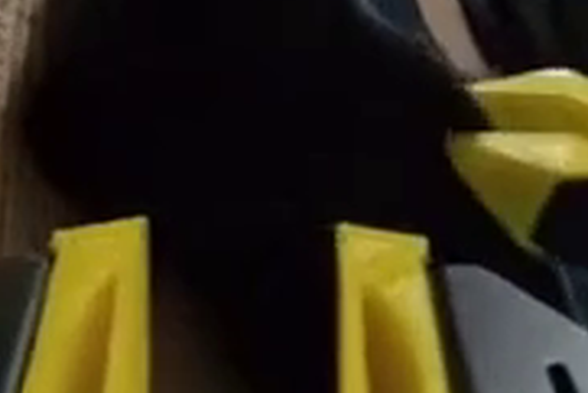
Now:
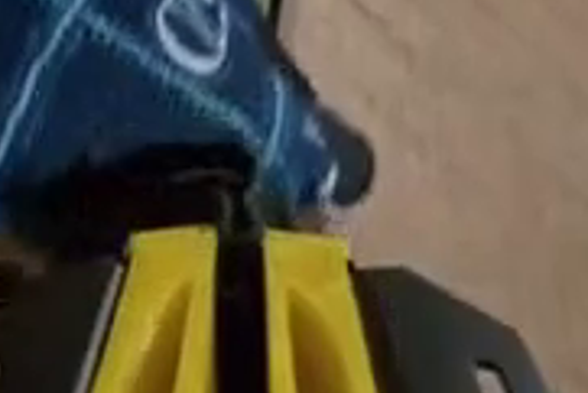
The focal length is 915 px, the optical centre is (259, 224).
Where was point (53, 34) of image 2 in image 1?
out of view
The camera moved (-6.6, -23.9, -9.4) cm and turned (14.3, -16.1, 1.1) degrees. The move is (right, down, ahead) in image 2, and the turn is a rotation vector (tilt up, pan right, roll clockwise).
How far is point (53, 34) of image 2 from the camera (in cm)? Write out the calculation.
Same point in image 1: out of view, so can't triangulate
Depth ≈ 43.5 cm
